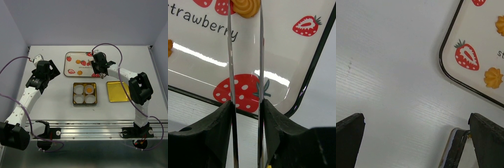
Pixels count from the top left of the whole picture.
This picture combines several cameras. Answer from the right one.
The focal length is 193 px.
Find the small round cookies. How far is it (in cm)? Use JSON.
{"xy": [493, 77], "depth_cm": 39.3}
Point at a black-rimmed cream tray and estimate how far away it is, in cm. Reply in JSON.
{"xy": [482, 24], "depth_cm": 38.7}
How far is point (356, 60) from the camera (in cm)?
31.4
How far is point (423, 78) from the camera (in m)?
0.349
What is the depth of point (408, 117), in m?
0.339
